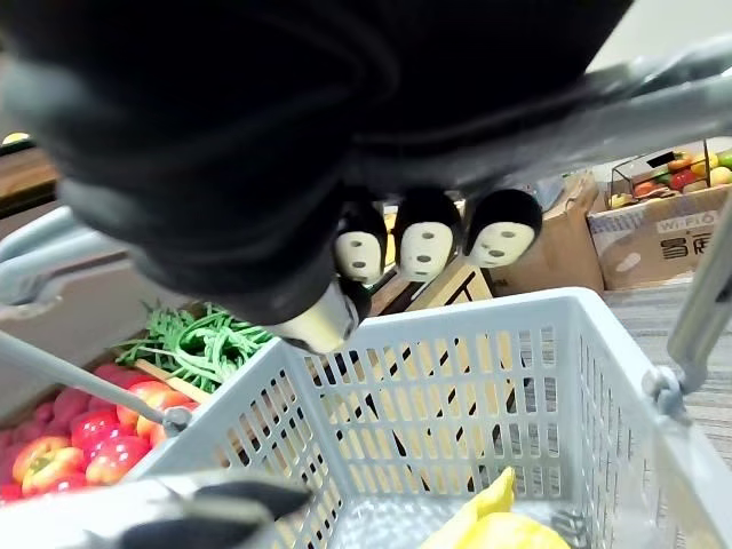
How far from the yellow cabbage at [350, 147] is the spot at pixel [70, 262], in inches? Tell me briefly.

The camera can't see the yellow cabbage from here.

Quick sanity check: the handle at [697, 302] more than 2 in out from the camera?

yes

